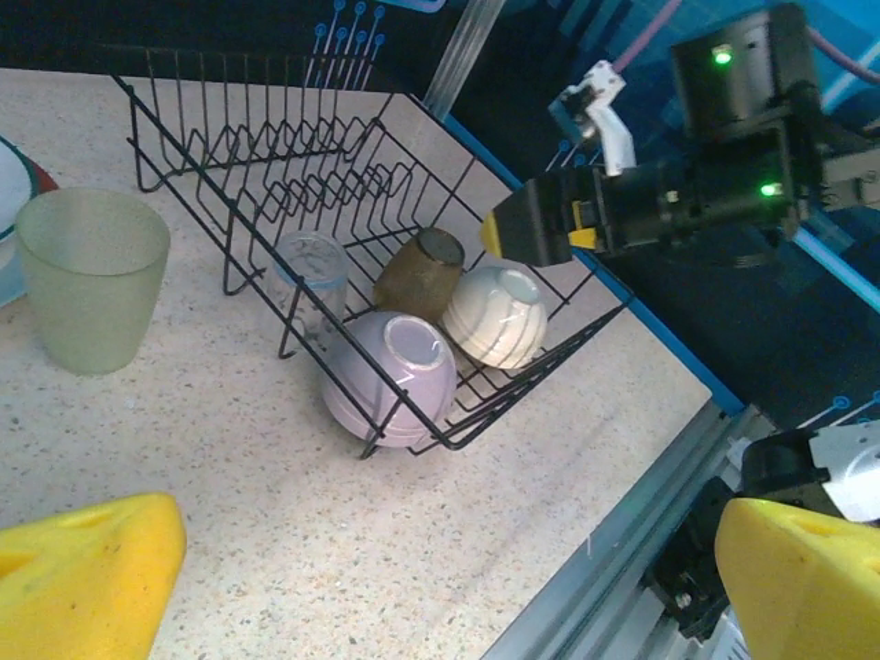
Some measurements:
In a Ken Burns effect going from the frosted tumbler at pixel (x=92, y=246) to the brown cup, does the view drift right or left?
right
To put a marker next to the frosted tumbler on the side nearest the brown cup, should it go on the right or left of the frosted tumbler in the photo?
right
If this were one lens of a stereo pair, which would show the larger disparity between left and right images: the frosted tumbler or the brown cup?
the frosted tumbler
